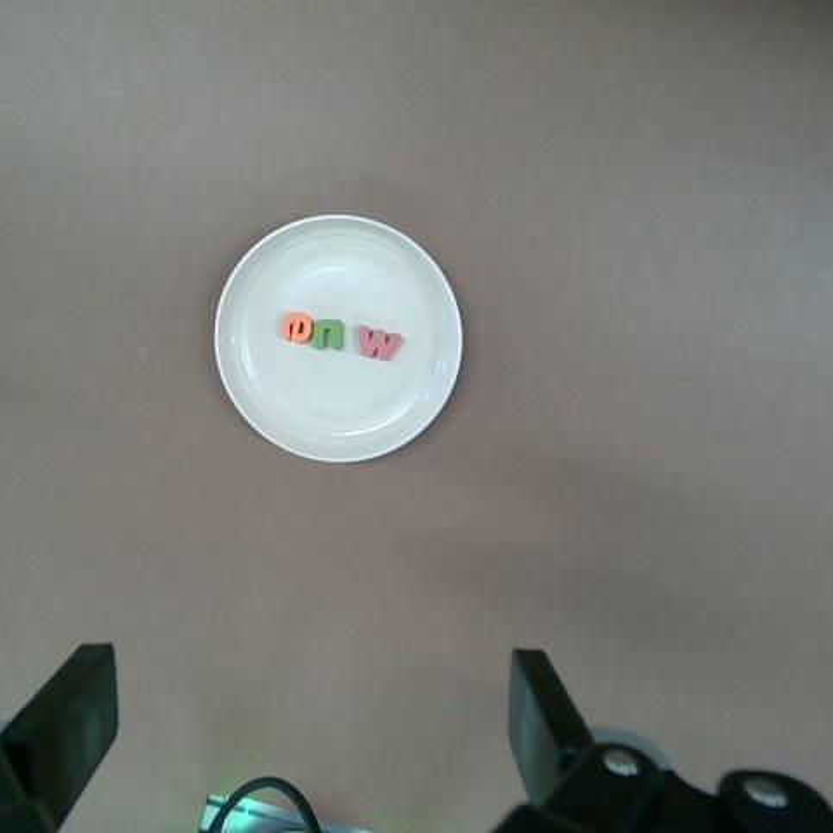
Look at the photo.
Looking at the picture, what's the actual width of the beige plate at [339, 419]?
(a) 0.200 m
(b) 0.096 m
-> (a) 0.200 m
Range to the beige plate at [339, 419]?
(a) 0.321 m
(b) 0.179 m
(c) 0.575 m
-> (c) 0.575 m
